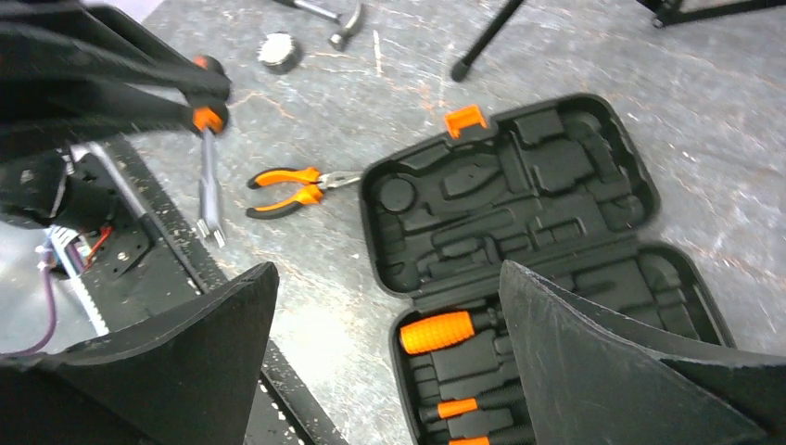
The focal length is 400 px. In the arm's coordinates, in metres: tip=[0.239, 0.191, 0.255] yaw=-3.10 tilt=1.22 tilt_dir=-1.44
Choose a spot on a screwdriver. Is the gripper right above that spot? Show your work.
Screwdriver: at (440, 331)
Spot straight below the gripper: (451, 320)
Offset right in the image ≈ -0.009 m
Offset up in the image ≈ -0.009 m
Image right, in the arm's axes = (cos(yaw), sin(yaw)) = (cos(-3.10), sin(-3.10)) = (-0.999, -0.042)
Image up, in the arm's axes = (-sin(yaw), cos(yaw)) = (0.042, -0.999)
Move = offset right × image right + offset up × image up = -0.009 × (-0.999, -0.042) + (-0.009) × (0.042, -0.999) = (0.009, 0.009) m
Target = tip + move = (0.239, 0.191) + (0.009, 0.009) = (0.248, 0.200) m
Distance to move = √(0.009² + 0.009²) = 0.013 m
Lined up (within 0.02 m)? 0.013 < 0.02, so yes
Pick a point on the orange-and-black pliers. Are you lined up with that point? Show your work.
Orange-and-black pliers: at (318, 181)
Spot straight below the gripper: (451, 320)
Offset right in the image ≈ -0.141 m
Offset up in the image ≈ 0.155 m
Image right, in the arm's axes = (cos(yaw), sin(yaw)) = (cos(-3.10), sin(-3.10)) = (-0.999, -0.042)
Image up, in the arm's axes = (-sin(yaw), cos(yaw)) = (0.042, -0.999)
Move = offset right × image right + offset up × image up = -0.141 × (-0.999, -0.042) + 0.155 × (0.042, -0.999) = (0.147, -0.149) m
Target = tip + move = (0.239, 0.191) + (0.147, -0.149) = (0.386, 0.042) m
Distance to move = √(0.147² + (-0.149)²) = 0.209 m
Lined up (within 0.02 m)? 0.209 ≥ 0.02, so no
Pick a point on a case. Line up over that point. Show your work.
Case: at (525, 189)
Spot straight below the gripper: (451, 320)
Offset right in the image ≈ 0.074 m
Offset up in the image ≈ 0.124 m
Image right, in the arm's axes = (cos(yaw), sin(yaw)) = (cos(-3.10), sin(-3.10)) = (-0.999, -0.042)
Image up, in the arm's axes = (-sin(yaw), cos(yaw)) = (0.042, -0.999)
Move = offset right × image right + offset up × image up = 0.074 × (-0.999, -0.042) + 0.124 × (0.042, -0.999) = (-0.069, -0.127) m
Target = tip + move = (0.239, 0.191) + (-0.069, -0.127) = (0.170, 0.064) m
Distance to move = √((-0.069)² + (-0.127)²) = 0.145 m
Lined up before the move (within 0.02 m)? 0.145 ≥ 0.02, so no
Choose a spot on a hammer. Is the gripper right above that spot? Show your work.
Hammer: at (348, 20)
Spot straight below the gripper: (451, 320)
Offset right in the image ≈ -0.111 m
Offset up in the image ≈ 0.365 m
Image right, in the arm's axes = (cos(yaw), sin(yaw)) = (cos(-3.10), sin(-3.10)) = (-0.999, -0.042)
Image up, in the arm's axes = (-sin(yaw), cos(yaw)) = (0.042, -0.999)
Move = offset right × image right + offset up × image up = -0.111 × (-0.999, -0.042) + 0.365 × (0.042, -0.999) = (0.126, -0.360) m
Target = tip + move = (0.239, 0.191) + (0.126, -0.360) = (0.365, -0.169) m
Distance to move = √(0.126² + (-0.360)²) = 0.381 m
Lined up (within 0.02 m)? 0.381 ≥ 0.02, so no
